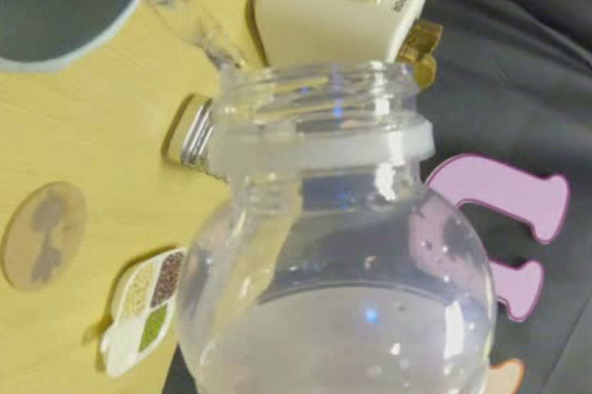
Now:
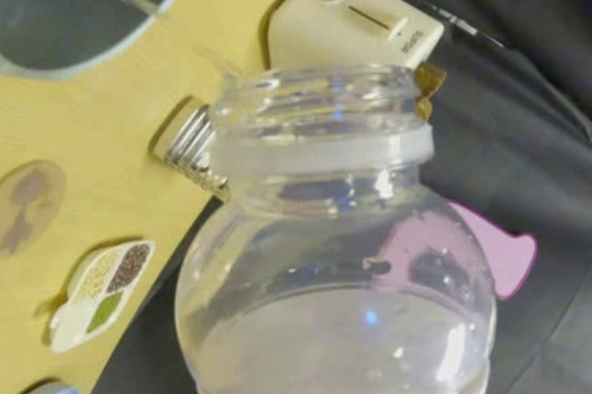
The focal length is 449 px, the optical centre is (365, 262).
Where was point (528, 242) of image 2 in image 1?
[559, 182]
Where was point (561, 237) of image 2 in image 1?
[589, 171]
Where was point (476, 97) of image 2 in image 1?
[476, 49]
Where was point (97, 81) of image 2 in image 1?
[93, 92]
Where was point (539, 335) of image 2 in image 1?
[589, 275]
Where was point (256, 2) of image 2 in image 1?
out of view
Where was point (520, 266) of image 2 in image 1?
[555, 207]
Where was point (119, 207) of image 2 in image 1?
[145, 218]
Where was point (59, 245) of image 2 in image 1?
[93, 266]
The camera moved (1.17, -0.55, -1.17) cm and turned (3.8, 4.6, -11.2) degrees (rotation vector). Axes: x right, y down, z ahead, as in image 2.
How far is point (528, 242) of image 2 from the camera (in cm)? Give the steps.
Match in image 1: (559, 182)
Lens distortion: too large to triangulate
Estimated depth ≈ 90.1 cm
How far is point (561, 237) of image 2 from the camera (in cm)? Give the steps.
Match in image 1: (589, 171)
Lens distortion: too large to triangulate
Estimated depth ≈ 91.5 cm
